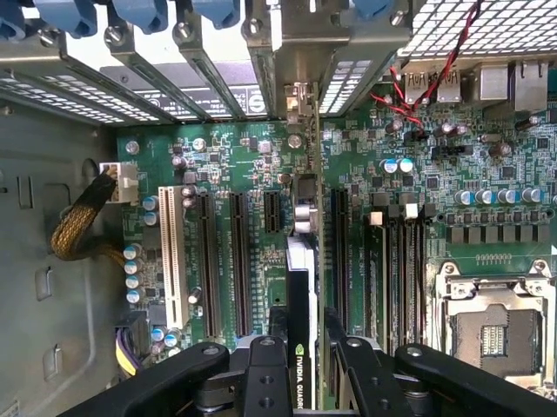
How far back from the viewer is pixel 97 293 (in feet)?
0.647

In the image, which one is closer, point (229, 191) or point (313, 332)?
point (313, 332)

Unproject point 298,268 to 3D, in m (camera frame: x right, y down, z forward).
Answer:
(0.008, 0.023, 0.144)

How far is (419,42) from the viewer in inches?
5.82

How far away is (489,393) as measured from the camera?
0.277 ft

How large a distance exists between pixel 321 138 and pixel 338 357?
0.130 meters

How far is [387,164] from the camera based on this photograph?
198 mm

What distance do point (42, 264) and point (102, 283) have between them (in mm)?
49

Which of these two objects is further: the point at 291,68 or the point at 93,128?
the point at 93,128

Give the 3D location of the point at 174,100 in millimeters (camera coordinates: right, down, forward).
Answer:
(-49, -52, 159)

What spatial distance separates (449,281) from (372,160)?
0.087 metres

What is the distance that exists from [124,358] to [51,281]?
0.057 metres

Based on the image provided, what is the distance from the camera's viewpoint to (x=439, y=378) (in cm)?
9.4

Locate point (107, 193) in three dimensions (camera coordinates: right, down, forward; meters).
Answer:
(-0.081, -0.009, 0.162)

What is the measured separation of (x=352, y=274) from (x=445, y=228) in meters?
0.063

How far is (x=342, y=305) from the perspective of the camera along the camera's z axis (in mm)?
212

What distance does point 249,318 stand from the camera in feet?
0.693

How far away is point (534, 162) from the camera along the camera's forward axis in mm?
205

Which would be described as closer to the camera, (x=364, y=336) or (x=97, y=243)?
(x=97, y=243)

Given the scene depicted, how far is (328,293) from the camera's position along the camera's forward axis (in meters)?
0.212

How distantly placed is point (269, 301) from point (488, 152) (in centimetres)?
16.1

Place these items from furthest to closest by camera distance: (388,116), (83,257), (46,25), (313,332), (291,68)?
(388,116) > (83,257) > (313,332) > (291,68) > (46,25)

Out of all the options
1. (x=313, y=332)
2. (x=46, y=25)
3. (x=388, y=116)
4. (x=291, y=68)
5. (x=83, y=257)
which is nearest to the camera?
(x=46, y=25)
